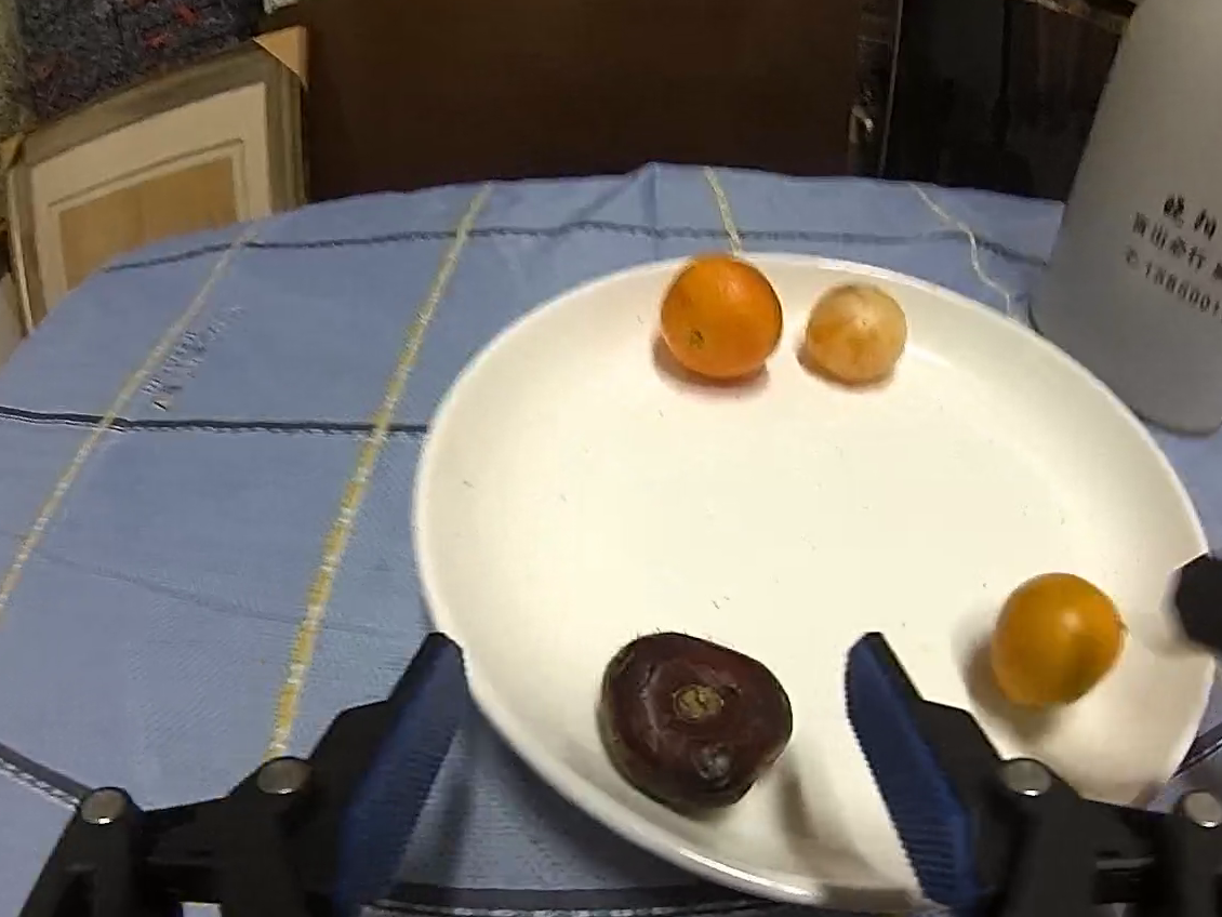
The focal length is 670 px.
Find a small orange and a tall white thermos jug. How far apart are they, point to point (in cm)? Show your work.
Small orange: at (719, 304), depth ≈ 23.1 cm
Tall white thermos jug: at (1128, 265), depth ≈ 24.7 cm
Offset in the image plane ≈ 20.7 cm
Depth offset = 24.7 − 23.1 = 1.6 cm
Straight-line distance = √(offset in the image plane² + depth offset²) = √(20.7² + 1.6²) = 20.8 cm
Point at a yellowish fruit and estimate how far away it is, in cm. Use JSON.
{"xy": [1056, 646], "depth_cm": 13.9}
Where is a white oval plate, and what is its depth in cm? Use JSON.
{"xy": [599, 500], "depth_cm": 21.5}
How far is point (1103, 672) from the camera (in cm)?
13.7
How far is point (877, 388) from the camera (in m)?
0.262
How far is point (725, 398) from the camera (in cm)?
25.3
